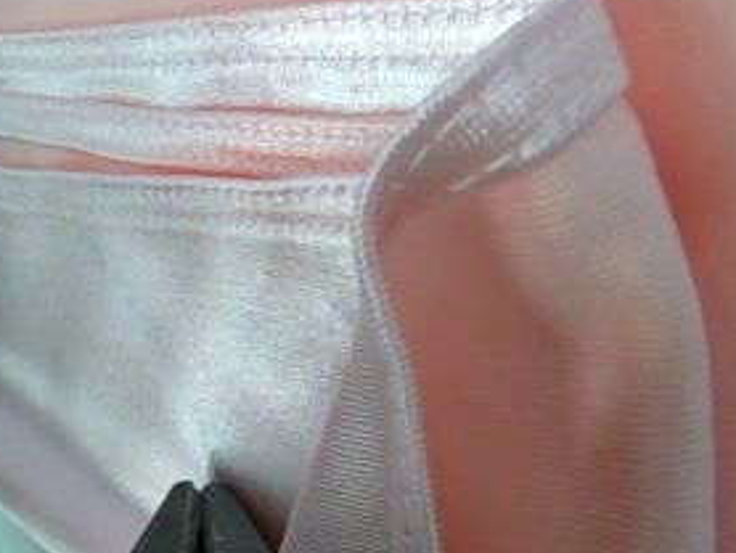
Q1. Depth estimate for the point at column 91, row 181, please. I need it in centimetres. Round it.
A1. approximately 16 centimetres

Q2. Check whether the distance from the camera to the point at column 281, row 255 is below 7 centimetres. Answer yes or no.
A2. no

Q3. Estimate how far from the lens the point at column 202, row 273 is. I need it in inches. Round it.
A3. approximately 6 inches

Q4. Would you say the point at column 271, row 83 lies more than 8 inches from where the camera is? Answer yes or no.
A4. no

